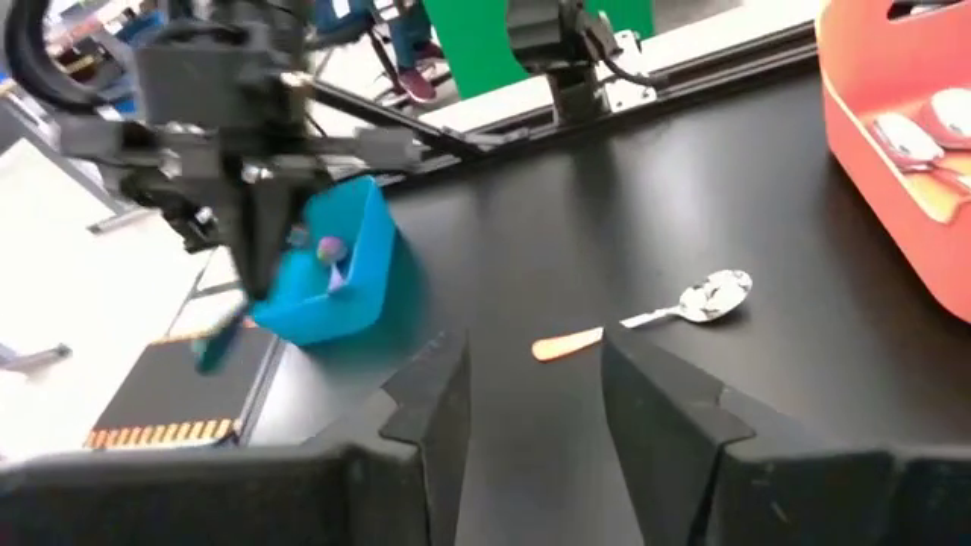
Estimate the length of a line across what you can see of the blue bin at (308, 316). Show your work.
Physical size ≈ 20.7 cm
Edges: (299, 345), (379, 189)
Apparent size = √((379 − 299)² + (345 − 189)²) = 175 px
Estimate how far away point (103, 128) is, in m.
0.24
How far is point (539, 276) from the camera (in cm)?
46.7
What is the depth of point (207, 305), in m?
2.30
